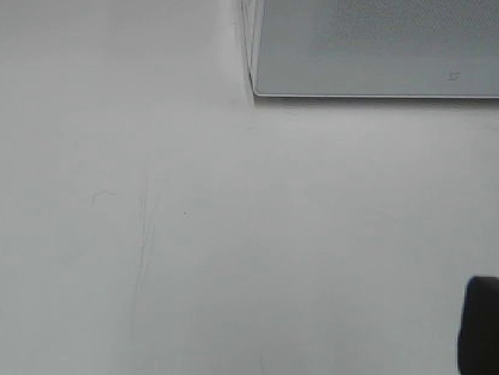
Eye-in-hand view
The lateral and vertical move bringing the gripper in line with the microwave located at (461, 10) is 19.1 centimeters right and 3.2 centimeters up.
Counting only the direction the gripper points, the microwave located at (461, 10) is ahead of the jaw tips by 38.9 centimeters.
